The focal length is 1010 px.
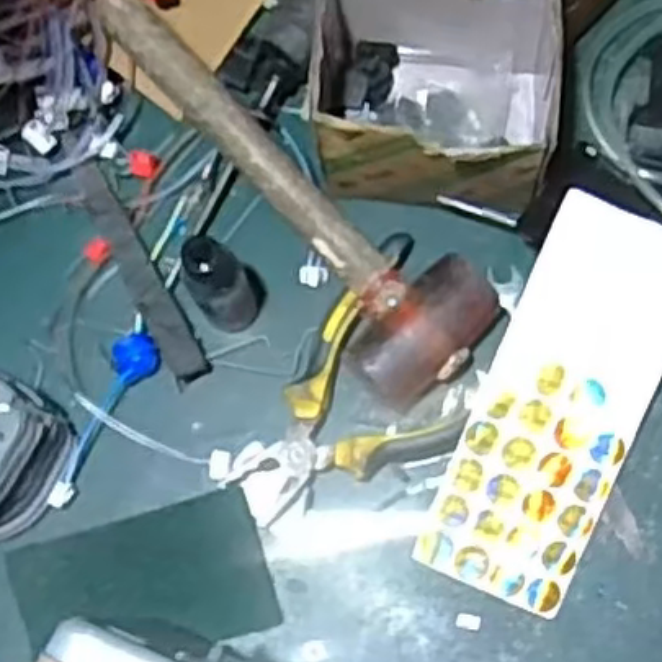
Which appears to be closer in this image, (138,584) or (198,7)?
(138,584)

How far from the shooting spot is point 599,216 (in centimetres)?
61.8

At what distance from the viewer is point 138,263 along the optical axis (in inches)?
27.05

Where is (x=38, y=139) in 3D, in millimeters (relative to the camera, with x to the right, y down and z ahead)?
(-177, -114, 705)

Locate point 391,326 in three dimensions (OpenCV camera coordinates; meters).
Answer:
(0.038, -0.002, 0.615)

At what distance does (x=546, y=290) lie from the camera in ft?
2.046

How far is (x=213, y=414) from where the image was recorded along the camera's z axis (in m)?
0.664

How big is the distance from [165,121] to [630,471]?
1.234 feet

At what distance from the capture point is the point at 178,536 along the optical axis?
24.74 inches

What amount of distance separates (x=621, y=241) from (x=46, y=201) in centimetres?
36.6

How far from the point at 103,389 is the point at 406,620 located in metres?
0.238

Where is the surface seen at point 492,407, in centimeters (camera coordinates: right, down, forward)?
(10.0, 4.7, 61.9)

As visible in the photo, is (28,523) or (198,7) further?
(198,7)

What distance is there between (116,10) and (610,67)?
30.5 cm

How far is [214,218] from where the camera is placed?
693mm

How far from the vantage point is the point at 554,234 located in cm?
62.4

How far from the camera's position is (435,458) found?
62.8cm

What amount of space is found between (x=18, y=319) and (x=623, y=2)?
0.445 m

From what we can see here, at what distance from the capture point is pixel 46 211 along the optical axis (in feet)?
2.310

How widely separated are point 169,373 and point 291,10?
0.789ft

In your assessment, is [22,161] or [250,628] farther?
[22,161]
